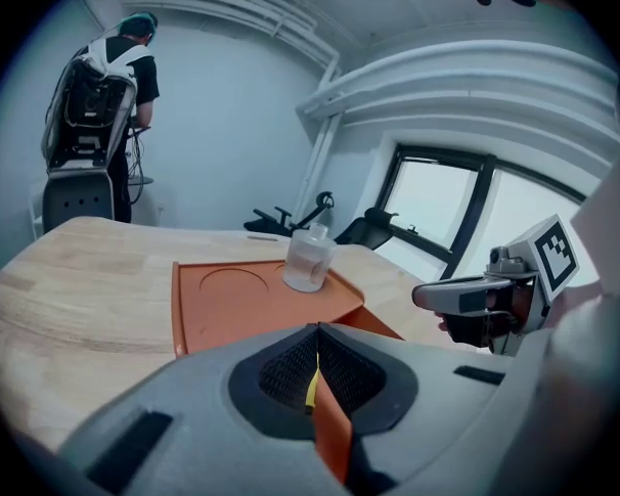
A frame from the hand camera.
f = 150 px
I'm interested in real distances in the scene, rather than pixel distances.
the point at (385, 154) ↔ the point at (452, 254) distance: 1.111 m
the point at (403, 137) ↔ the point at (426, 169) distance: 0.380 m
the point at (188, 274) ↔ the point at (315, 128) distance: 2.450 m
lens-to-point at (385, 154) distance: 1.327 m
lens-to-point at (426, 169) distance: 1.180 m
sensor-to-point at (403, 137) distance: 1.182 m
